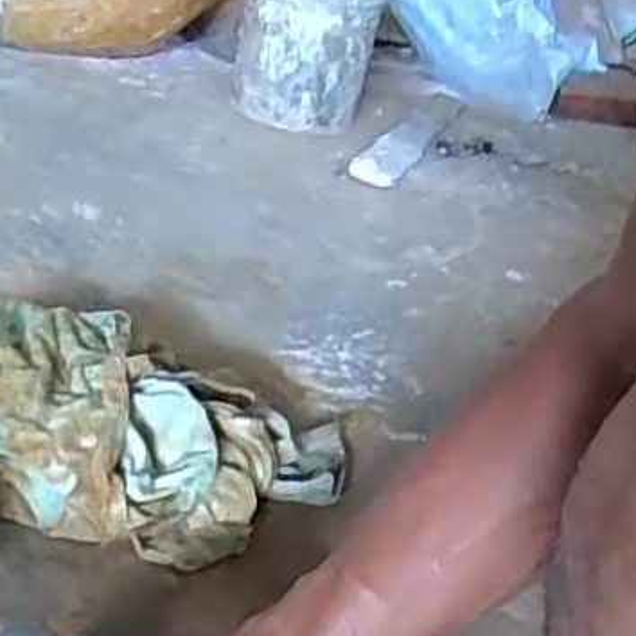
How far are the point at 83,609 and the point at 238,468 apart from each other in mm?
131

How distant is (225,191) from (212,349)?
30.9 cm

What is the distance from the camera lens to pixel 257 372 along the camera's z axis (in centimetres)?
80.6

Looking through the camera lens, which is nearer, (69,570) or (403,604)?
(403,604)

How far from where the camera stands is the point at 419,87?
4.877 feet

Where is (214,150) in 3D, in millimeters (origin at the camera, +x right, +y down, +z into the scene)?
(-121, -197, 1171)

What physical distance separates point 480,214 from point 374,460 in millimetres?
498

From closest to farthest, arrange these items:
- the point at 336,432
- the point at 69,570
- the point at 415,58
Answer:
the point at 69,570 < the point at 336,432 < the point at 415,58

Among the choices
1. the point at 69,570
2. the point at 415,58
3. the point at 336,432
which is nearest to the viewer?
the point at 69,570

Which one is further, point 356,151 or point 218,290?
point 356,151

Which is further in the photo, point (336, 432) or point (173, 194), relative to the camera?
point (173, 194)

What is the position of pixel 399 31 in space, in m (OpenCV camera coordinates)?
(0.126, -0.442, 1.538)

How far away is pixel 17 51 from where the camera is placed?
4.171 feet

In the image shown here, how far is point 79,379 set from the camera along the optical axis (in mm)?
676

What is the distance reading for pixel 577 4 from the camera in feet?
5.741

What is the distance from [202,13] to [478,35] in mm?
412

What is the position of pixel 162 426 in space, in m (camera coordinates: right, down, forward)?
(-0.101, 0.071, 0.655)

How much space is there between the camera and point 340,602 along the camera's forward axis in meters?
0.433

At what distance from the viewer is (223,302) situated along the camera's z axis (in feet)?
2.971

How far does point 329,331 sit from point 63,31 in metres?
0.606

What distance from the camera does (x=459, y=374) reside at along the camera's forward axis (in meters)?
0.859

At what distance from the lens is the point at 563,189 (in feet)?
4.205

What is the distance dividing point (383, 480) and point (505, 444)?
34.1 cm
